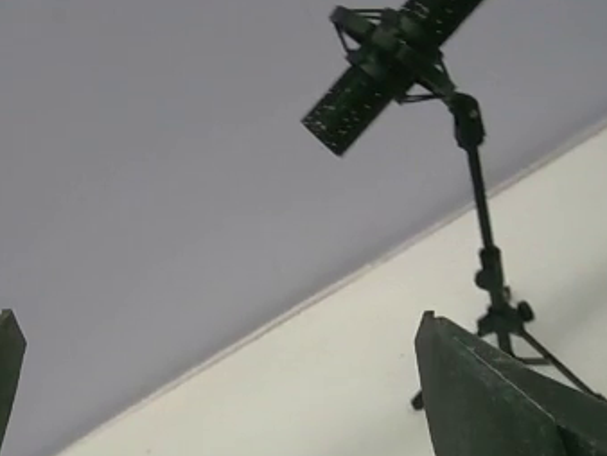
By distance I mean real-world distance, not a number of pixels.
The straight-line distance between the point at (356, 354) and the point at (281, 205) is nineteen centimetres.
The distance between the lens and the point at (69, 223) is sixty-nine centimetres.
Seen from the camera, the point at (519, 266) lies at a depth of eighty-three centimetres.
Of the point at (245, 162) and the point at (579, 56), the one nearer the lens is the point at (245, 162).
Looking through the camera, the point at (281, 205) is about eighty-one centimetres away.
